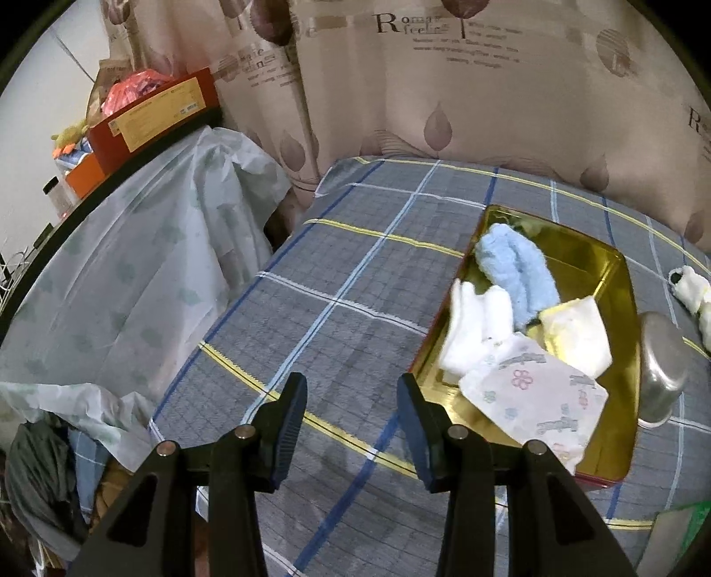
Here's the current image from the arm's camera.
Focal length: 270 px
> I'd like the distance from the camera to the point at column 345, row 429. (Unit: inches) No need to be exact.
The estimated depth of the point at column 345, row 429 from the camera is 7 in.
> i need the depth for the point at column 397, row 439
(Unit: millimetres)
Looking through the camera, the point at column 397, row 439 is about 178 mm away.
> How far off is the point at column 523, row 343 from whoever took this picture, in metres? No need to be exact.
In this image, the depth of the point at column 523, row 343 is roughly 0.17 m.
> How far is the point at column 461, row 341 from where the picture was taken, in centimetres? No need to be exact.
The point at column 461, row 341 sits 18 cm from the camera.
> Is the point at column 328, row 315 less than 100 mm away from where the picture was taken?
Nope
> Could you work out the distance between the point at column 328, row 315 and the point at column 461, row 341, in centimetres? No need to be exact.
The point at column 328, row 315 and the point at column 461, row 341 are 13 cm apart.
